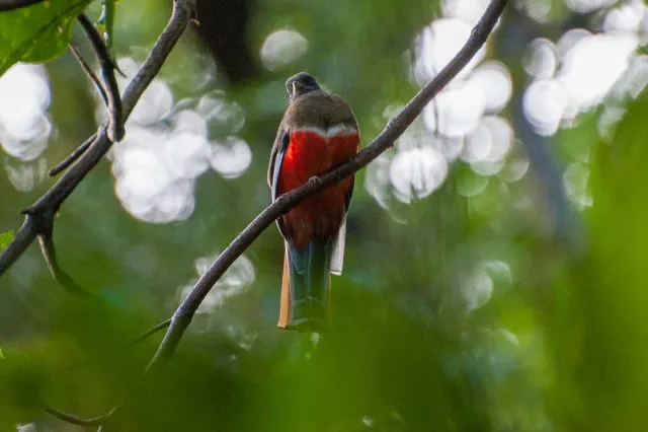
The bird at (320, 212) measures 8 cm across.
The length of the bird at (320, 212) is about 24 cm.
